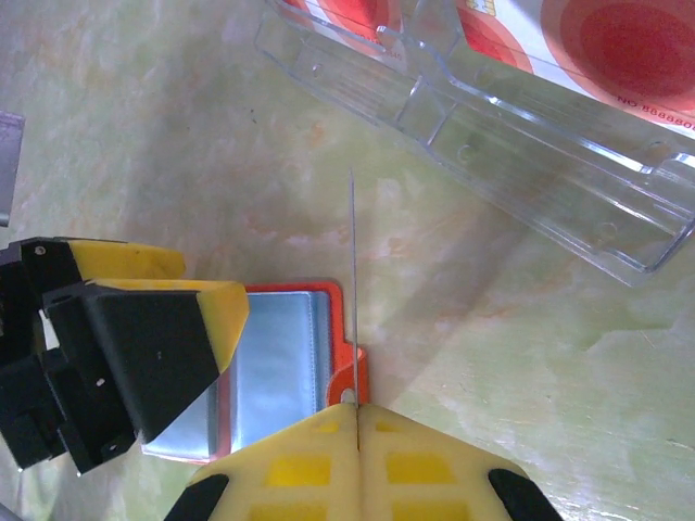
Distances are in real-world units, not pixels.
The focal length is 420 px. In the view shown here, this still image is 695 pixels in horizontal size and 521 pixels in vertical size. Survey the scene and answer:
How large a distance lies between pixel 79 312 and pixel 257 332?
102mm

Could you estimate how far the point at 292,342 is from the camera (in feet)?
0.709

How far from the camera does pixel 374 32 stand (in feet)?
0.529

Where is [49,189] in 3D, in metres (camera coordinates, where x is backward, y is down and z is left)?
(-0.415, -0.071, 0.299)

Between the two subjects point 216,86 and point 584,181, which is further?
point 216,86

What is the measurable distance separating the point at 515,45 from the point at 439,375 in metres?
0.128

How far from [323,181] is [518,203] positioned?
9.9cm

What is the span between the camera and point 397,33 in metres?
0.151

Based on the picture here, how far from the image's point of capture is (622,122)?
0.481ft

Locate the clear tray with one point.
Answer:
(521, 163)

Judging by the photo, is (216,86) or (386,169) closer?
(386,169)

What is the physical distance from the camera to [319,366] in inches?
8.19

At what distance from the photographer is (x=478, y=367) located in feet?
0.563

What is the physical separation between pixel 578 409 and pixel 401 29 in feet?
0.496

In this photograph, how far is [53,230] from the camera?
40.6 centimetres

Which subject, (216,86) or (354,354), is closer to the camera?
(354,354)

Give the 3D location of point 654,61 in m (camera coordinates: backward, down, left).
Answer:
(-0.105, -0.050, -0.076)

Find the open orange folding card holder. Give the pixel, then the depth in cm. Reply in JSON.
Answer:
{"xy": [277, 370], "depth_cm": 22.0}

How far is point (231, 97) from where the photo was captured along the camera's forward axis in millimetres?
265
